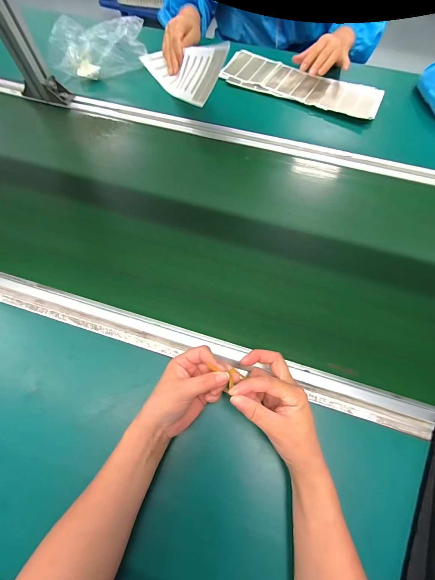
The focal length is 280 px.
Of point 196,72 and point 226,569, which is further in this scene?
point 196,72

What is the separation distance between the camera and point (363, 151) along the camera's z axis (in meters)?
0.604

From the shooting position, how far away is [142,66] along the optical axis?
70.0 centimetres

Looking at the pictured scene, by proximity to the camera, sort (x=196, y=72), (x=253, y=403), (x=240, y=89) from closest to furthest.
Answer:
(x=253, y=403), (x=196, y=72), (x=240, y=89)

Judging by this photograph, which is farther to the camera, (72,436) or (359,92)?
(359,92)

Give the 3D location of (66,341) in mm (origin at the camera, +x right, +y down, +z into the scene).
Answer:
(-234, 80, 430)

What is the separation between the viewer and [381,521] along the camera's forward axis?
0.353 metres

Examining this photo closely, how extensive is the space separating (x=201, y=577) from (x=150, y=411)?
218 millimetres

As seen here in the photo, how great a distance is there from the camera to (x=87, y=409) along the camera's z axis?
1.308 feet

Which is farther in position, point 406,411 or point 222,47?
point 222,47

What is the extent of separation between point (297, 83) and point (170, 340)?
66.0 cm

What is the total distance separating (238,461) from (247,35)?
1080mm

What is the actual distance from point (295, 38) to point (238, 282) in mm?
792

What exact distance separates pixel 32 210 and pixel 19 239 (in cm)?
6.1

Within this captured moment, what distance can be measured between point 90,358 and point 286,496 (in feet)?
1.078

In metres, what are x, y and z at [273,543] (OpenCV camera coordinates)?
(0.068, 0.309, 0.338)

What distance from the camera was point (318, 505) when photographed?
293mm

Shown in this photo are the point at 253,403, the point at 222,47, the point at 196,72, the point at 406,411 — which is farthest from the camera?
the point at 196,72

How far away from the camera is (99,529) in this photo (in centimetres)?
29.5

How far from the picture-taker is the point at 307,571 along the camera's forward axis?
0.290 meters

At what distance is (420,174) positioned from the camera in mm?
561

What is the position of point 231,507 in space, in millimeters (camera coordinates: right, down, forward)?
(19, 286, 365)

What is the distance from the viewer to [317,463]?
30.1 centimetres
